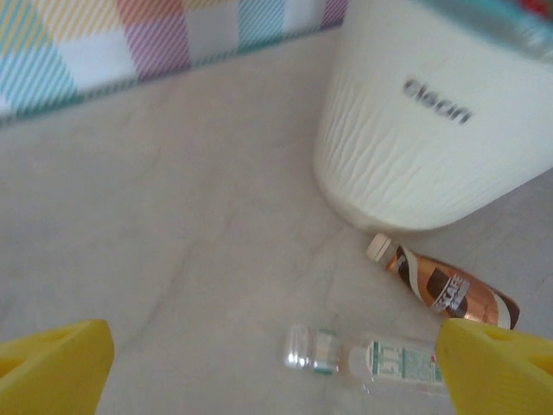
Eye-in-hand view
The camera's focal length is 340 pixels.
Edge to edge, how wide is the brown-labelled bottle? around 5.2 centimeters
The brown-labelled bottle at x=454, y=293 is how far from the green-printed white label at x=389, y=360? around 10.7 centimeters
